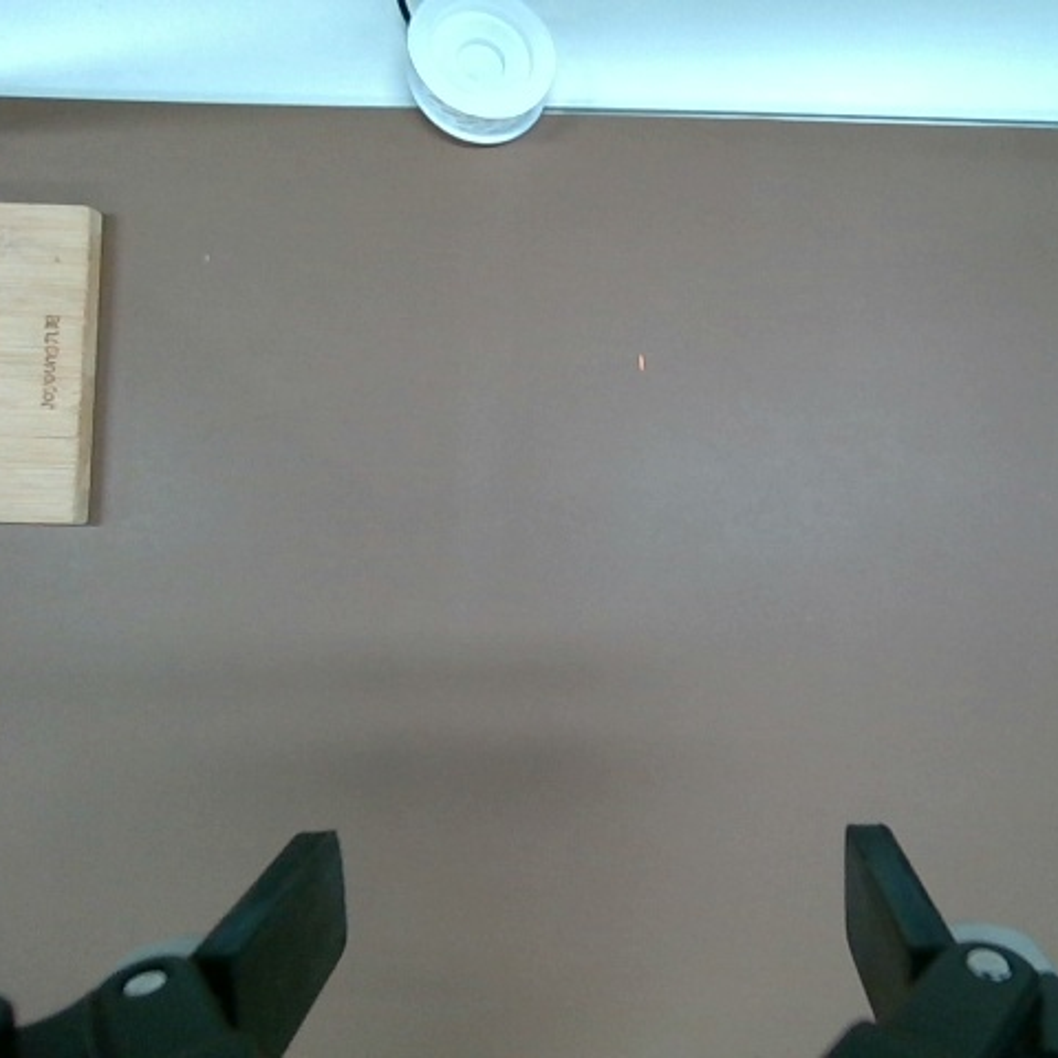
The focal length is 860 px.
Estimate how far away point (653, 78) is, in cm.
64.1
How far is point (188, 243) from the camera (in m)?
0.639
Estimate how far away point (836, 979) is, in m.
0.640
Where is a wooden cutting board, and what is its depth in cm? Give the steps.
Location: (16, 439)
Opposite edges: (12, 522), (21, 207)
Size in pixels = sqrt((21 - 12)^2 + (522 - 207)^2) = 315 px
Physical size: about 23.0 cm
Distance = focal length * physical size / size in pixels = 860 * 23.0 / 315 = 62.8 cm
